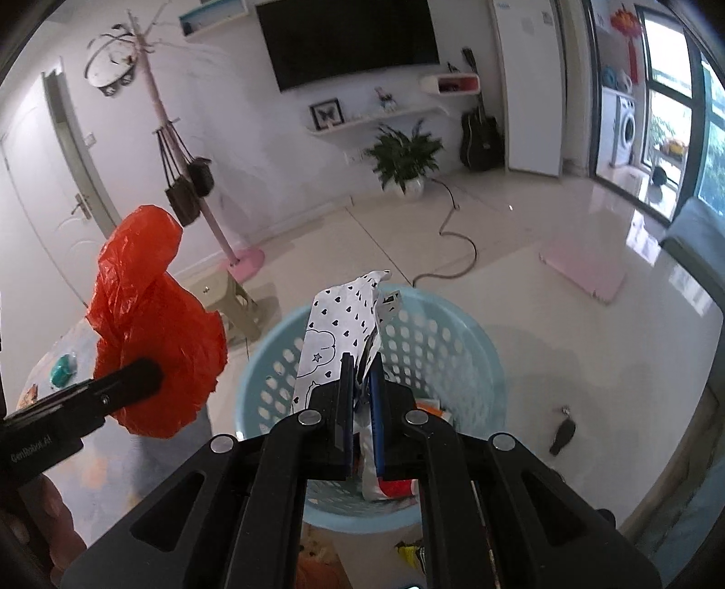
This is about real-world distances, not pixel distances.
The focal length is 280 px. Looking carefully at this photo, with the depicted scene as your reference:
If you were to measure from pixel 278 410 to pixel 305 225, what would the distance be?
5.250 ft

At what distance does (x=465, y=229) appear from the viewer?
139.2 cm

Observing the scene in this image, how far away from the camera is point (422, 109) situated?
1.468m

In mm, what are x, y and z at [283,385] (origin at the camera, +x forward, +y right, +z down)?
(316, -95, 110)

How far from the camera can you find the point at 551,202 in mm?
1446

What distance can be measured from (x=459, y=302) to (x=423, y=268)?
0.675 m

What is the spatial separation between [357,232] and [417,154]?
0.571 metres

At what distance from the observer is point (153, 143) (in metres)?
1.071

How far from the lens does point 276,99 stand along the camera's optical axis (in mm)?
1235

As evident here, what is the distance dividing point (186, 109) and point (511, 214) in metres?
1.953

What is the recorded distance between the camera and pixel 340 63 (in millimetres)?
1158

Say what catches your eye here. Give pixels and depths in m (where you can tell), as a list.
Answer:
- cable (475, 251)
- pink coat stand (244, 264): 1.577 m
- basket (458, 346): 0.276 m

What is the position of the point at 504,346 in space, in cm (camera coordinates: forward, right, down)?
(49.7, 28.0, 10.2)

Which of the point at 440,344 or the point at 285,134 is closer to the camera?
the point at 440,344

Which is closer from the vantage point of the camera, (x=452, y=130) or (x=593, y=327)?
(x=593, y=327)

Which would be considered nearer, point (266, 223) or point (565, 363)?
point (565, 363)

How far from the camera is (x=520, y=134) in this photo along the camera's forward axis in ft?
5.002

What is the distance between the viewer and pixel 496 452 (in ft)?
0.207
